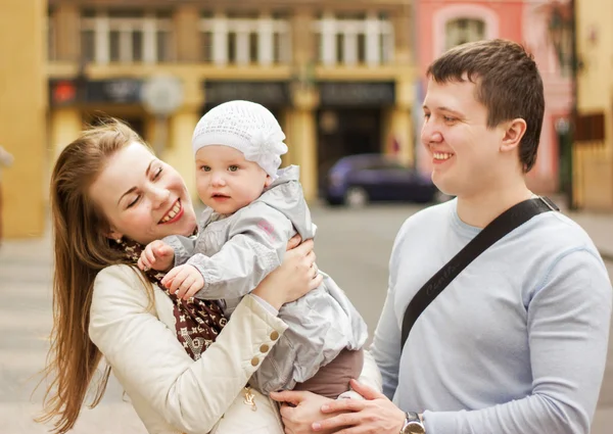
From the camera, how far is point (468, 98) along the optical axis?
2055 millimetres

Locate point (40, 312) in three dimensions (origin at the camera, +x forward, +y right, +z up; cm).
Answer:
(743, -206, -74)

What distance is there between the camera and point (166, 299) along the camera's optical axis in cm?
216

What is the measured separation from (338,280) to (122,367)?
7865mm

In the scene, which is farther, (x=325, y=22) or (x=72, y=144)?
(x=325, y=22)

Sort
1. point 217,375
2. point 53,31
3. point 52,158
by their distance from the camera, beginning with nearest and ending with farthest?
point 217,375 → point 52,158 → point 53,31

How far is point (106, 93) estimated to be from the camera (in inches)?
1287

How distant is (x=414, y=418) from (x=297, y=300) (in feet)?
1.18

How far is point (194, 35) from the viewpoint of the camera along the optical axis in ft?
109

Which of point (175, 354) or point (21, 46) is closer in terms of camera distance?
point (175, 354)

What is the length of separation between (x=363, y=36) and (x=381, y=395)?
33.3 metres

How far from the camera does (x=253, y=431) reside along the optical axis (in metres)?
2.06

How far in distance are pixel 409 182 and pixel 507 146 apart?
81.3 feet

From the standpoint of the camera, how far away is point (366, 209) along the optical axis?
25.5m

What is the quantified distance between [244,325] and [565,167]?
31.5 m

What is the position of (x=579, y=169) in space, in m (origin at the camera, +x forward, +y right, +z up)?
(21.23, 6.04, 1.06)

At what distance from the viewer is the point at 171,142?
112ft

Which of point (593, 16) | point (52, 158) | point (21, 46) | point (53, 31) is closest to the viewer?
point (52, 158)

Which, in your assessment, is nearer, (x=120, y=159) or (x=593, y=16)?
(x=120, y=159)

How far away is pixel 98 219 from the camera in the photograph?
2.31m

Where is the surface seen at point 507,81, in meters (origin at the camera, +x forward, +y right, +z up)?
(2.05, 0.43, 0.29)

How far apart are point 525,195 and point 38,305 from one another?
6.31 metres

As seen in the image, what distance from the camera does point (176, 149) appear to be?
33812 millimetres
